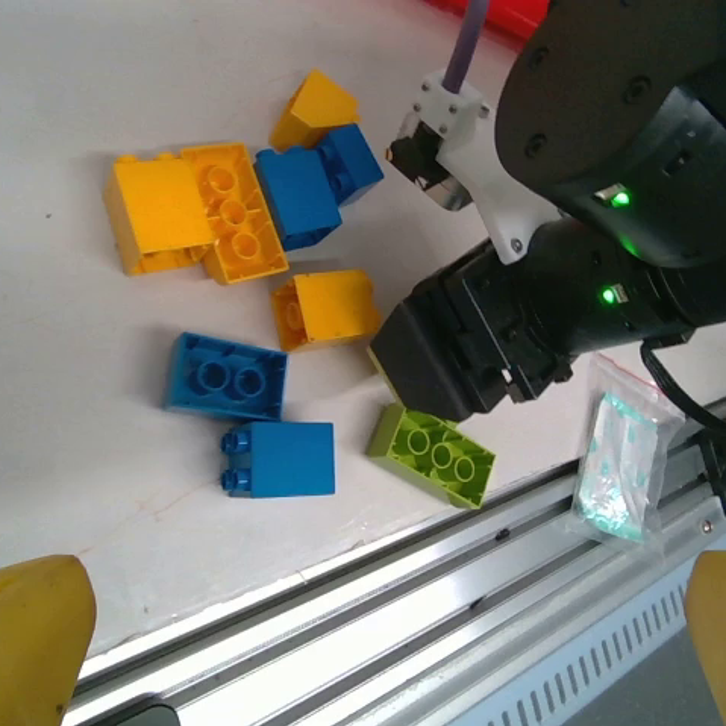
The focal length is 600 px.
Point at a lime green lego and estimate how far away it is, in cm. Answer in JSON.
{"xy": [416, 446], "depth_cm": 30.8}
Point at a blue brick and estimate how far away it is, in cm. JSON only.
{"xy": [278, 458], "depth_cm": 25.1}
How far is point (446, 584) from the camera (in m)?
0.322
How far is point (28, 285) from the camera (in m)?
0.240
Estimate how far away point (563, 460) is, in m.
0.381
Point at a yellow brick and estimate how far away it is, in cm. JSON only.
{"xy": [322, 309], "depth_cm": 27.5}
